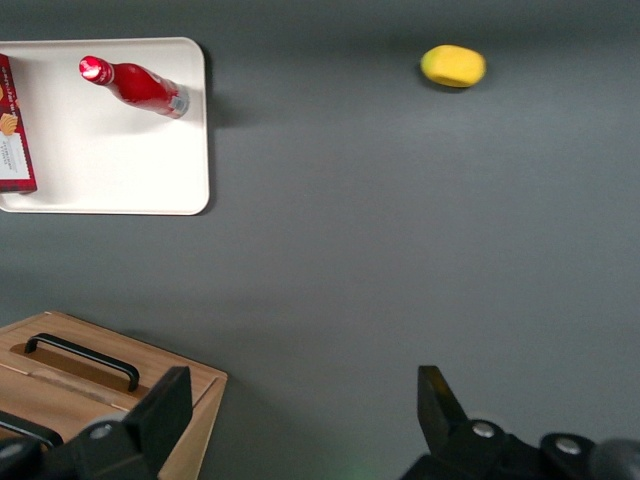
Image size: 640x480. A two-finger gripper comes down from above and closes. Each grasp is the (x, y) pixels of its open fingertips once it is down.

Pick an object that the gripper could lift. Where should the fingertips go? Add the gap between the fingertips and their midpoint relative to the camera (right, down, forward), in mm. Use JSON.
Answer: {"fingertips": [[110, 105], [114, 47]], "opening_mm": 60, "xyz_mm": [-230, -177, 413]}

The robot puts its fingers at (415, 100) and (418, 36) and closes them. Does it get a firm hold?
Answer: No

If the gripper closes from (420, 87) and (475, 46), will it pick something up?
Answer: Yes

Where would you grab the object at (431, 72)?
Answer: [[440, 94], [455, 41]]

